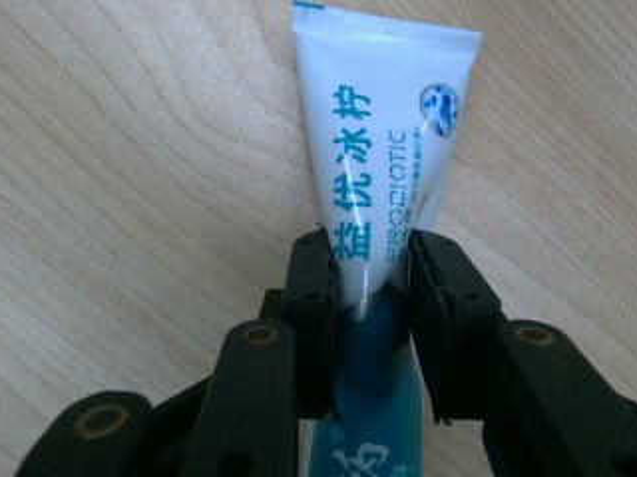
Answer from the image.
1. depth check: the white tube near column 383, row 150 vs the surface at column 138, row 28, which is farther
the surface at column 138, row 28
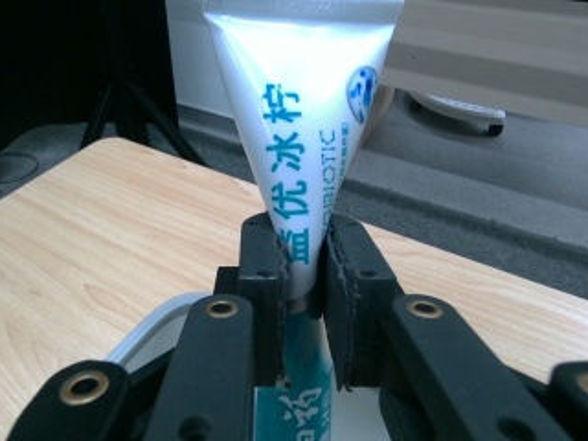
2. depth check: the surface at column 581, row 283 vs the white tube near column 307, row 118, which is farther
the surface at column 581, row 283
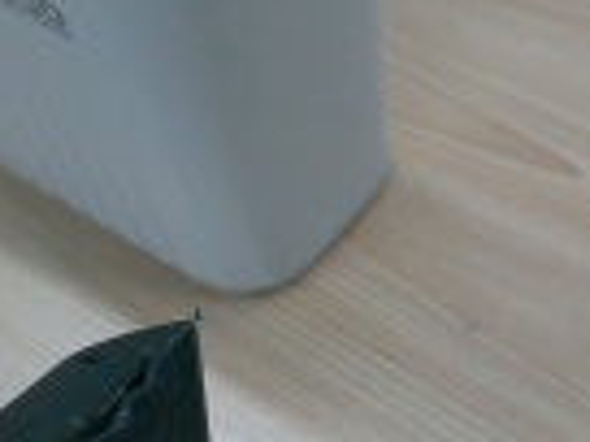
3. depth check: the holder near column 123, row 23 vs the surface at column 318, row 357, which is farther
the surface at column 318, row 357
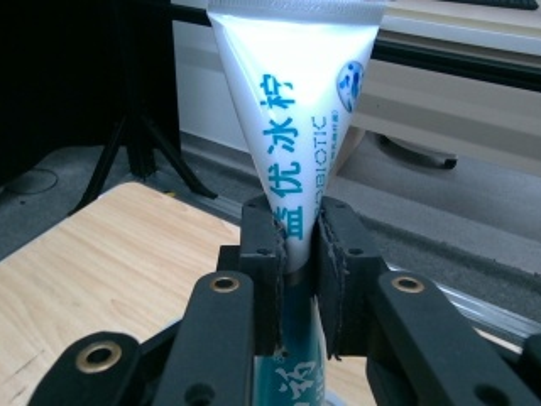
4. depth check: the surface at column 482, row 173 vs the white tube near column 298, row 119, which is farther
the surface at column 482, row 173
